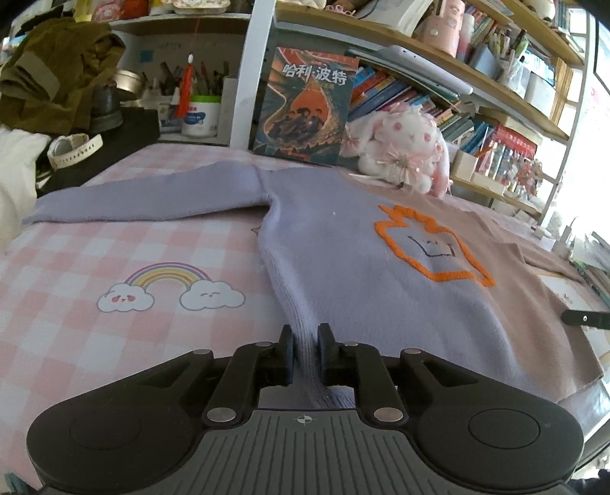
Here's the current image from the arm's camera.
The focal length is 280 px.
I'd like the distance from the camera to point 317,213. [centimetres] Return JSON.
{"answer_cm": 29}
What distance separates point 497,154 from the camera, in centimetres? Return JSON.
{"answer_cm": 63}
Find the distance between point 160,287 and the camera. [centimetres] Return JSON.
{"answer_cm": 18}
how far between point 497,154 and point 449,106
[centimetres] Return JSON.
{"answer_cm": 21}
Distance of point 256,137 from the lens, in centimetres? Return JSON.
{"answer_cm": 51}
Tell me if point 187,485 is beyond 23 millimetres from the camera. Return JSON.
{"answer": true}
